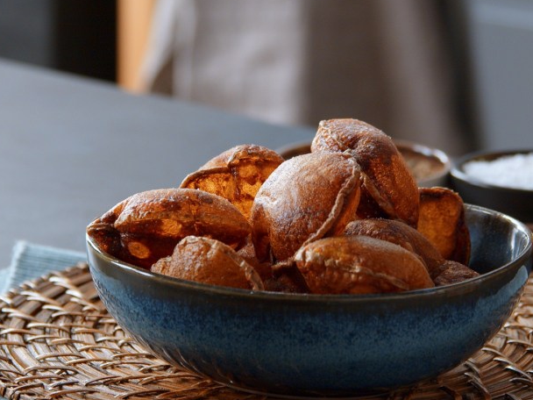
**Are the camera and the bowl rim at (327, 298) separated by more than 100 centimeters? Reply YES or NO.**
NO.

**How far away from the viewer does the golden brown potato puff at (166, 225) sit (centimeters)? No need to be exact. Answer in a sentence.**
The distance between the lens and the golden brown potato puff at (166, 225) is 80 centimeters.

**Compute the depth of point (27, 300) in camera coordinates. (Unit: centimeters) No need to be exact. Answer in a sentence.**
The estimated depth of point (27, 300) from the camera is 93 centimeters.

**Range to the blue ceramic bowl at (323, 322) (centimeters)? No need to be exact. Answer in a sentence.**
From the lens, the blue ceramic bowl at (323, 322) is about 75 centimeters away.

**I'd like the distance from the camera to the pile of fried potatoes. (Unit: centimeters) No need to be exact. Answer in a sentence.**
Measured from the camera, the pile of fried potatoes is 79 centimeters away.

